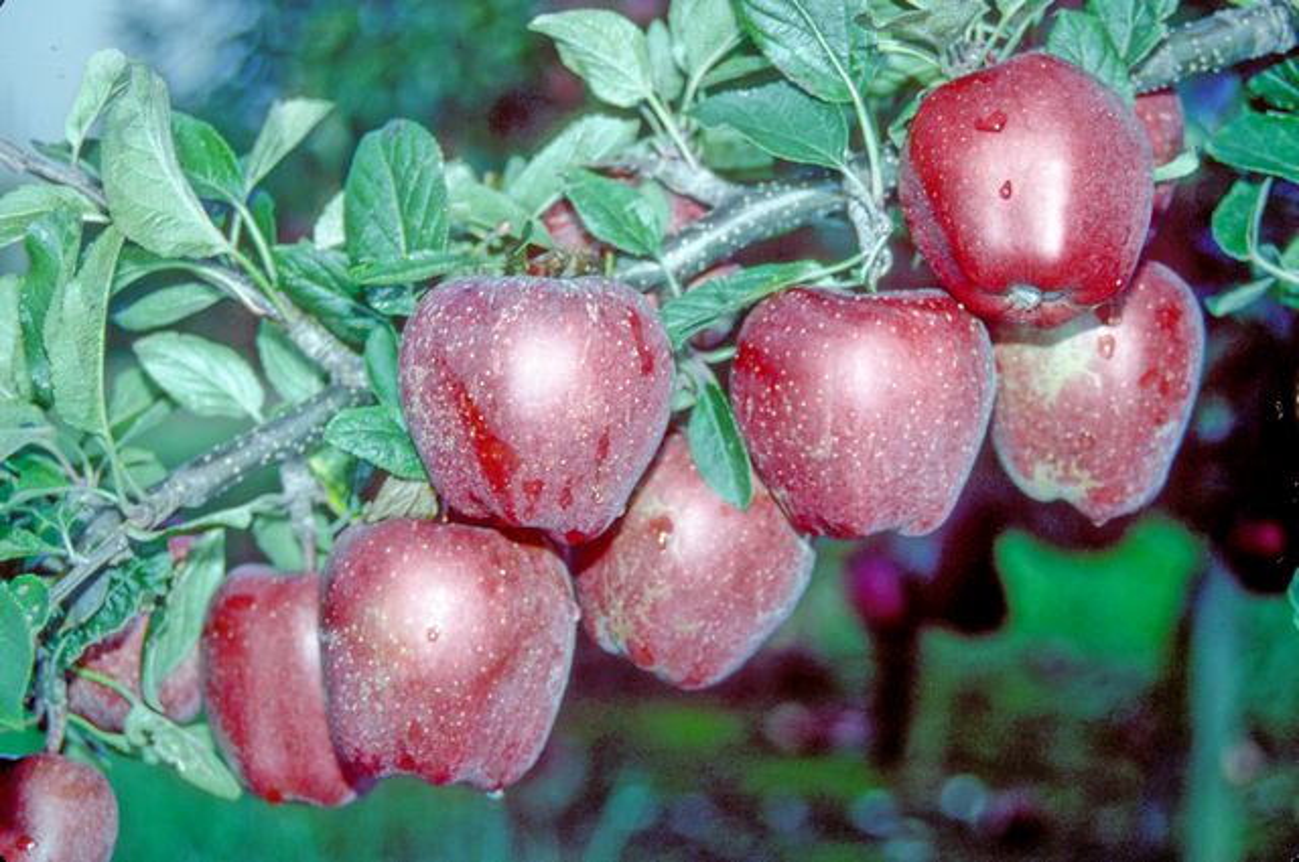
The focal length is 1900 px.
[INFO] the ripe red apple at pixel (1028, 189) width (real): 7.3cm
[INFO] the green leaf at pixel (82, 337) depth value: 57.9cm
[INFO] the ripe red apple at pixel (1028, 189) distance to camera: 55.0cm
